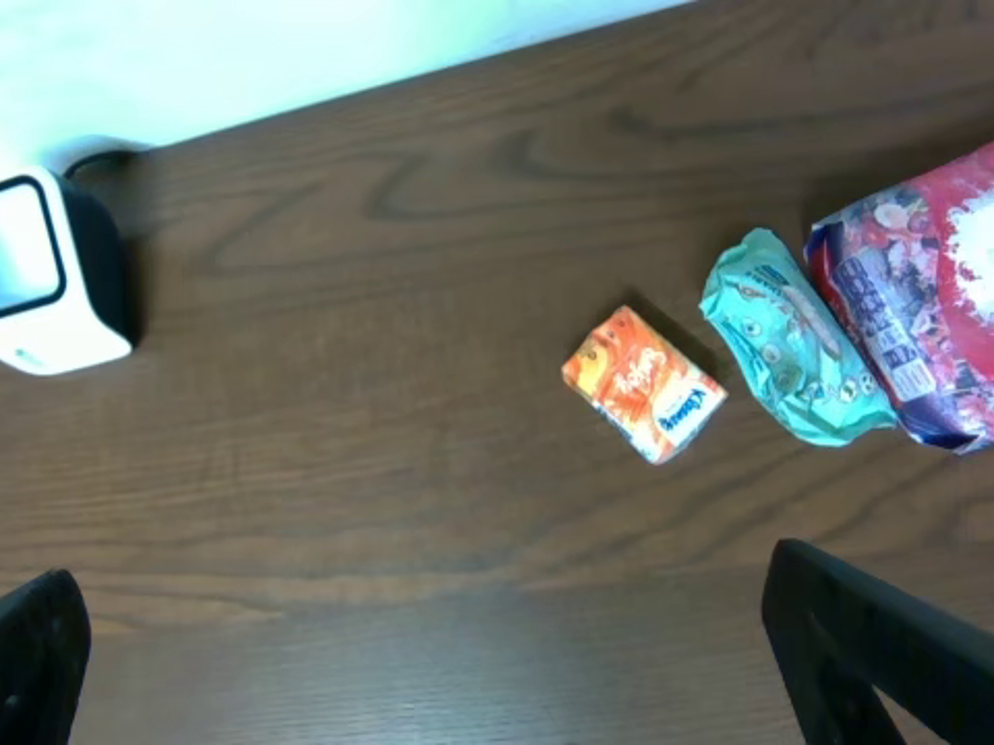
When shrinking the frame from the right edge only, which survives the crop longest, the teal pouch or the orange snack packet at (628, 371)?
The orange snack packet.
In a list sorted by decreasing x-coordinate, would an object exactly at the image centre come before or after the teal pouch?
After.
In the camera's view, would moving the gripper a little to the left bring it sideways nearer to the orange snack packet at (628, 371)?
No.
